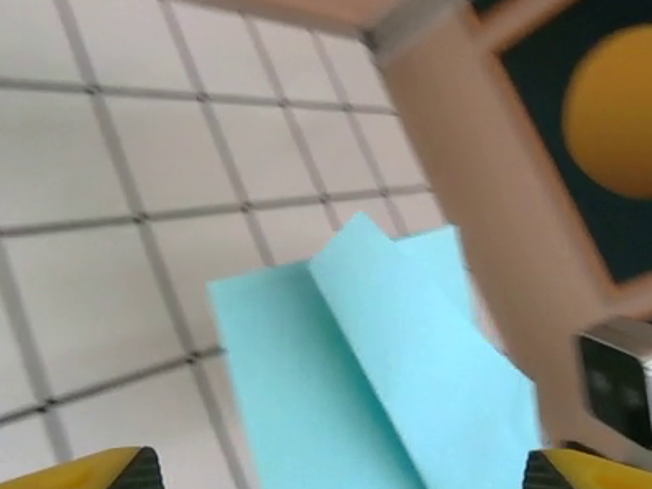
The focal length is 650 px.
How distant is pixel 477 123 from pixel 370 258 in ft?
2.07

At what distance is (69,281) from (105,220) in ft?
0.17

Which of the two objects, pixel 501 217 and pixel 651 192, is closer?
pixel 651 192

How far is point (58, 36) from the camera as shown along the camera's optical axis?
451mm

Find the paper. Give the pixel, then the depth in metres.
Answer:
(370, 404), 0.226 metres

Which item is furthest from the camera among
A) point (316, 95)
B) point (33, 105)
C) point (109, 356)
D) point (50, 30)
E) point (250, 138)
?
point (316, 95)

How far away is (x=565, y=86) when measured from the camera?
0.73m

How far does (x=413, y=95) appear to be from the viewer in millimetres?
841

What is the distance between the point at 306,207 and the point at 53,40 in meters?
0.24

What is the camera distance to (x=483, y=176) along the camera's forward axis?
79.2cm

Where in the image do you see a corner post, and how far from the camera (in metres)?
[501, 207], 0.780 metres

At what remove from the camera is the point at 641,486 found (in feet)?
0.25

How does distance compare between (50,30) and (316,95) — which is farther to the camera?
(316,95)

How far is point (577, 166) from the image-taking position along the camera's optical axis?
0.73 metres

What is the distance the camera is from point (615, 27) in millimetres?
690

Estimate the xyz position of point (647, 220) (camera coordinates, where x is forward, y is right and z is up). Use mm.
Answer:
(689, 345, 26)

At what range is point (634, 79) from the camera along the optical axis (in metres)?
0.68

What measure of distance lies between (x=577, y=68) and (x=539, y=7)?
85 millimetres

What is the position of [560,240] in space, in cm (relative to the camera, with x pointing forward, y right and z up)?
(74.3, 27.0, 0.5)
